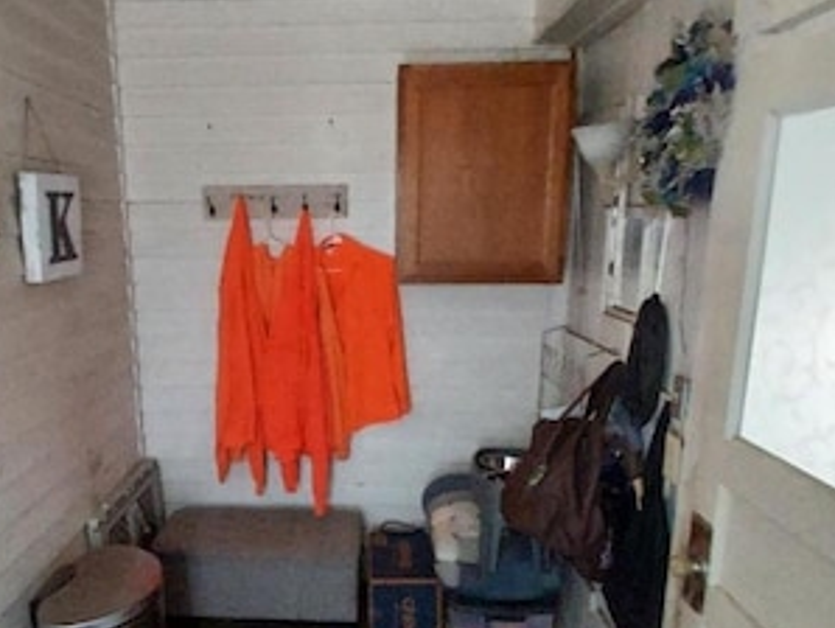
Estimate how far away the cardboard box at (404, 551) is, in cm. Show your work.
Opposite edges: (365, 549), (432, 549)
Physical span ≈ 26.2 cm
Span in the image = 432 − 365 = 67 px
Focal length ≈ 720 px
Depth = focal length × physical span / span in the image = 720 × 26.2 / 67 = 281.6 cm
